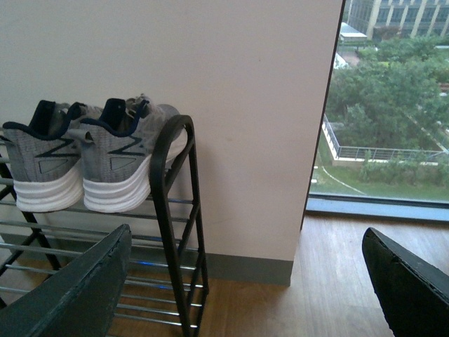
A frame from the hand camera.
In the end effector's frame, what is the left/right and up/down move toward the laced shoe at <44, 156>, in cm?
In the gripper's frame, pointing the fingers straight at the laced shoe at <44, 156> calls for a shift of 23.2 cm to the left and 8.6 cm down.
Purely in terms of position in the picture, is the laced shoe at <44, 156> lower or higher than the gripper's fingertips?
In the picture, the laced shoe at <44, 156> appears higher than the gripper's fingertips.
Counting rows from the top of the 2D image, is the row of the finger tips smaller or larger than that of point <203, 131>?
The row number is larger for the finger tips.
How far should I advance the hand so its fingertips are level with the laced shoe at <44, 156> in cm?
23.1 cm more.
